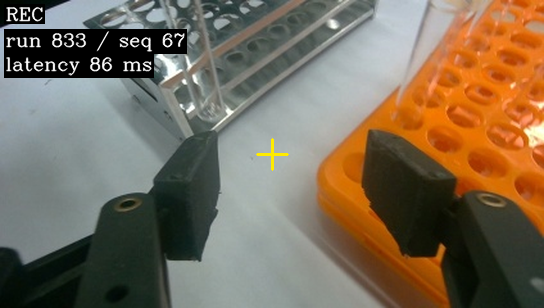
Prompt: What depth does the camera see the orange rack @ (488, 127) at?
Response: It's 15.1 centimeters away.

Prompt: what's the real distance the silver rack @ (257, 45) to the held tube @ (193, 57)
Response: Looks like 6.5 centimeters.

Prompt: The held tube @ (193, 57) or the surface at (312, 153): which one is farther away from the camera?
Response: The surface at (312, 153) is the farther one.

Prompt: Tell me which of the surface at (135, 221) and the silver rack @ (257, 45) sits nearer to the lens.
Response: Should be the surface at (135, 221).

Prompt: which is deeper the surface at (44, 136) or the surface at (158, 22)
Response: The surface at (44, 136) is the farther one.

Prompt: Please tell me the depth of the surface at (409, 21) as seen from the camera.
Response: Estimated at 29.1 centimeters.

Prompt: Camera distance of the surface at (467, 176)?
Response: The surface at (467, 176) sits about 13.6 centimeters away.

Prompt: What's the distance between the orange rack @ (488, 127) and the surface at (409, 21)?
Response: 19.0 centimeters

